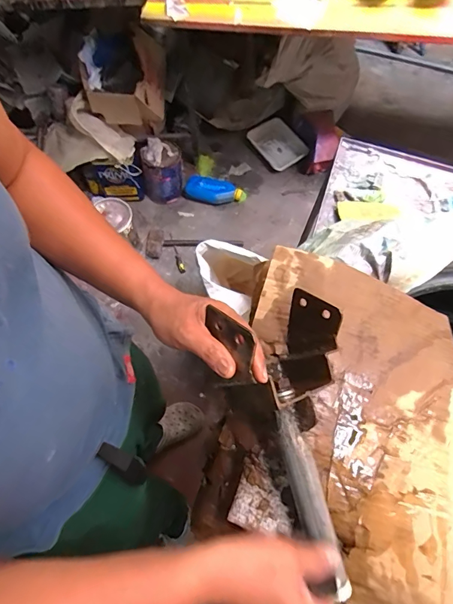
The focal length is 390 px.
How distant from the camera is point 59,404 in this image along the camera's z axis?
0.360m

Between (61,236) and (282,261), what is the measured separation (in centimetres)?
28.4

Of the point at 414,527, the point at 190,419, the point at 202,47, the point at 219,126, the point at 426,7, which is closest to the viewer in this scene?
the point at 414,527

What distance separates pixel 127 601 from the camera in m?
0.306

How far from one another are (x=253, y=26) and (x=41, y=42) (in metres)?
1.122

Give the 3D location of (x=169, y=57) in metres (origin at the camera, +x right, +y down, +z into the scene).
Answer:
(-0.228, -0.983, 1.571)

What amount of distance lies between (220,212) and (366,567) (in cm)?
151.3

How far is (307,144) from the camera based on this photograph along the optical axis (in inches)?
72.85

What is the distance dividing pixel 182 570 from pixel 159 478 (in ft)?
3.103

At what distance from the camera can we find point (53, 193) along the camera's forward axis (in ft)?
1.383

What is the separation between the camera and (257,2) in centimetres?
102.6

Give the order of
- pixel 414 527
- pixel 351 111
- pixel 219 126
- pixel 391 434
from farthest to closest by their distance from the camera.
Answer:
pixel 351 111, pixel 219 126, pixel 391 434, pixel 414 527

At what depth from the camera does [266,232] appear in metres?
1.703

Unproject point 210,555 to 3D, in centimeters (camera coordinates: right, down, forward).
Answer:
(-1.4, 22.3, 34.2)

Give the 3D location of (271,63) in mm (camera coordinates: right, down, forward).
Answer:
(178, -953, 1557)

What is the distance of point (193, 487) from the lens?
1204 mm

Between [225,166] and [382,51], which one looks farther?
[382,51]

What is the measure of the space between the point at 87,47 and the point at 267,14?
75.5 centimetres

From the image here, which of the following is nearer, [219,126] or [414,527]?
[414,527]

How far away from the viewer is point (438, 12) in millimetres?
1031

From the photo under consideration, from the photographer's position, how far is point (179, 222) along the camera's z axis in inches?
67.53

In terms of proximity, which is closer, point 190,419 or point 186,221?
point 190,419

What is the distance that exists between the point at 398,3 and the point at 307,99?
29.25 inches
